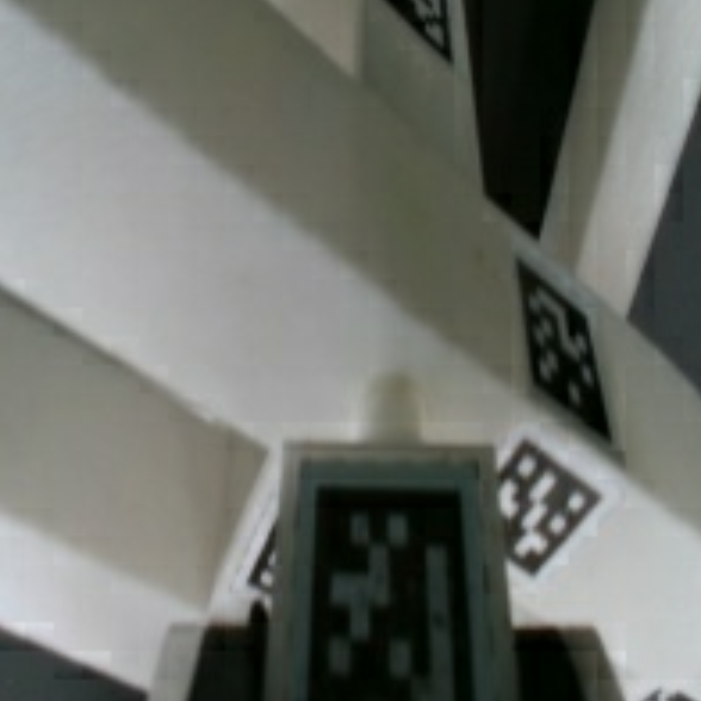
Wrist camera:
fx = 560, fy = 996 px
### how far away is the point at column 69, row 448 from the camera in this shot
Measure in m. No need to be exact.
0.13 metres

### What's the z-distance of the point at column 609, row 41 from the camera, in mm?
166 millimetres

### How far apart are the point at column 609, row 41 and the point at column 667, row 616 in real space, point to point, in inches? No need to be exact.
4 inches

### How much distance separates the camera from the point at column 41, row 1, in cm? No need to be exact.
7 centimetres

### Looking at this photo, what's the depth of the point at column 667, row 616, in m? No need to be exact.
0.13 metres

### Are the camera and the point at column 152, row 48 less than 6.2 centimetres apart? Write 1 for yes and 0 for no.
0

